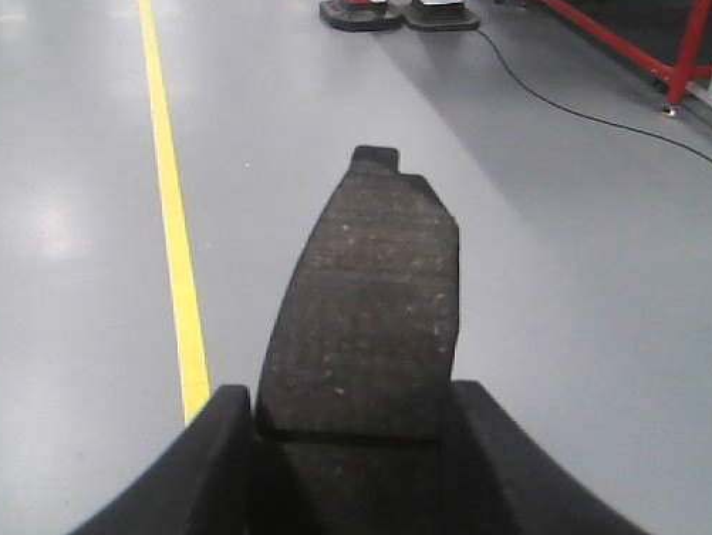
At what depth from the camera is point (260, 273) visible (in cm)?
177.9

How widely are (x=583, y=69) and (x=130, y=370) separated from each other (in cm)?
237.3

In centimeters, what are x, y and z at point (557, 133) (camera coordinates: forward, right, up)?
(253.3, 72.8, 48.6)

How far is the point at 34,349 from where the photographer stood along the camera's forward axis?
1.52 metres

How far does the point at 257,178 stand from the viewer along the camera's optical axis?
2156 millimetres

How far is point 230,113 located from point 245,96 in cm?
16.6

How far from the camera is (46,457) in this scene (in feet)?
4.27

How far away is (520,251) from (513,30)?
73.84 inches

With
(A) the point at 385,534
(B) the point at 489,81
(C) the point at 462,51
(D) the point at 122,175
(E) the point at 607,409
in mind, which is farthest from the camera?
(C) the point at 462,51

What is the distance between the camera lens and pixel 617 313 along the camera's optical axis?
5.708ft

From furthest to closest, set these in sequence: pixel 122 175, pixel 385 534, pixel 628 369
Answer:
pixel 122 175
pixel 628 369
pixel 385 534

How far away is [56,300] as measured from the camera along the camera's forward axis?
5.413 feet

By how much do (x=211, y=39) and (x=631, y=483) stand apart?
2535 millimetres

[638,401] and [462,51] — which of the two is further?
[462,51]

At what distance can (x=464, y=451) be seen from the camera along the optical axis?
0.10 m

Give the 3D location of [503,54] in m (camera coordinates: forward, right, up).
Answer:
(3.138, 0.662, 0.954)

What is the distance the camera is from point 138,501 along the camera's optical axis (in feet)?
0.28

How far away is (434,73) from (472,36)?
52.8 centimetres

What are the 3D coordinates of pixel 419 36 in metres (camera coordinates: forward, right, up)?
(3.279, 0.299, 1.086)

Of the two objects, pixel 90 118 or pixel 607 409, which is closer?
pixel 607 409

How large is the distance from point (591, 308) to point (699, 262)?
417 millimetres

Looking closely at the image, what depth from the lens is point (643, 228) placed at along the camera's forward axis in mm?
2058

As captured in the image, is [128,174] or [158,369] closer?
[158,369]
